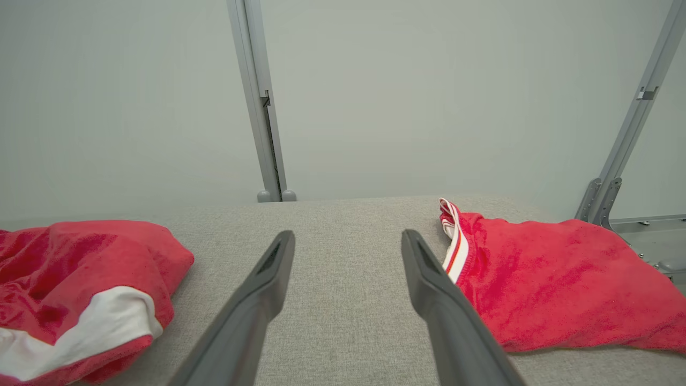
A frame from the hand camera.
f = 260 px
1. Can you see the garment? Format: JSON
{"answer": true}
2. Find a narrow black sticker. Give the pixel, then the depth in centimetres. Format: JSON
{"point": null, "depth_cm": null}
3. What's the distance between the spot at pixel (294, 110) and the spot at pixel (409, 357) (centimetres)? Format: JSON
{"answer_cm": 63.1}
